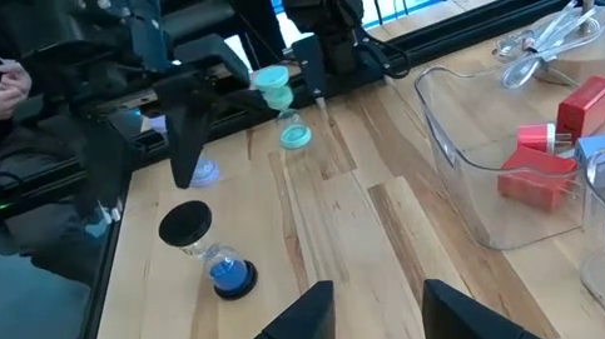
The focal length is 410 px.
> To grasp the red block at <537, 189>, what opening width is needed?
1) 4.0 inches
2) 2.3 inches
2) 2.3 inches
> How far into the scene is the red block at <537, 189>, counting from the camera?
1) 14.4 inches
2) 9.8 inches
1) 14.4 inches
